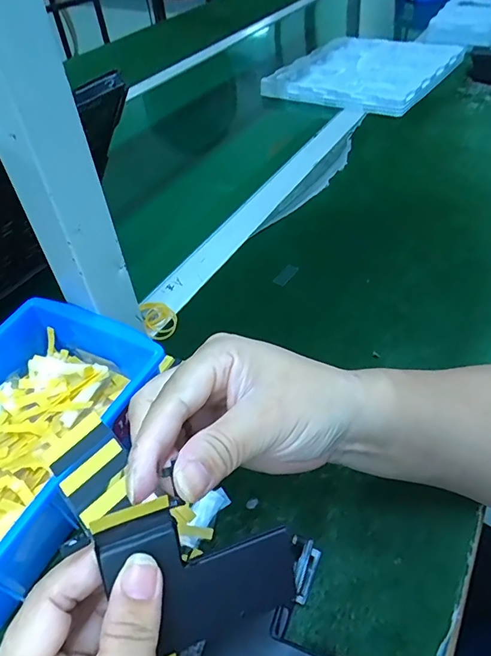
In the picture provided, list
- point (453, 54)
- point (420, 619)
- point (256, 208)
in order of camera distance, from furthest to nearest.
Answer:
point (453, 54)
point (256, 208)
point (420, 619)

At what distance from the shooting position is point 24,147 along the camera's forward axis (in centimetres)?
25.6

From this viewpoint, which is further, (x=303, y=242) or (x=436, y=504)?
(x=303, y=242)

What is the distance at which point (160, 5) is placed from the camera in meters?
1.382

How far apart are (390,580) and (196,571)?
0.496 feet

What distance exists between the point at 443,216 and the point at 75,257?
0.428 meters

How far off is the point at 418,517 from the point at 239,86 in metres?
1.685

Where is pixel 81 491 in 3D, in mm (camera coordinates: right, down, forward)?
(-72, 71, 195)

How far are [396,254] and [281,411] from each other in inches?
13.86

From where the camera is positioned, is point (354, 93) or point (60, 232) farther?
point (354, 93)

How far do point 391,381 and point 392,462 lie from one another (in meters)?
0.044

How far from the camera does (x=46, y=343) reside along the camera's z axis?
0.385 metres

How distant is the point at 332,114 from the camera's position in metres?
0.812

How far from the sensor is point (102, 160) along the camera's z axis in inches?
16.40

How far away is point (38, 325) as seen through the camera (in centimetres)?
37.6

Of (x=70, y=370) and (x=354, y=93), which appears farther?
(x=354, y=93)

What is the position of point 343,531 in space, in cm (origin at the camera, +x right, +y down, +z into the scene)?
(6.5, 13.3, 29.2)

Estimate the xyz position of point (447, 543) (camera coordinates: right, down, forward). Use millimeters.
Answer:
(129, 137, 284)

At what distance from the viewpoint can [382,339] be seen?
410mm

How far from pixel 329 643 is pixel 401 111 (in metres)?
0.758

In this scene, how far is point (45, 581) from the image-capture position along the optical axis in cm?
16.3

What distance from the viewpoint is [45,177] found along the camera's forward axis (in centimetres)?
26.8

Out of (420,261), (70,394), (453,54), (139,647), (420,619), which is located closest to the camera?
(139,647)
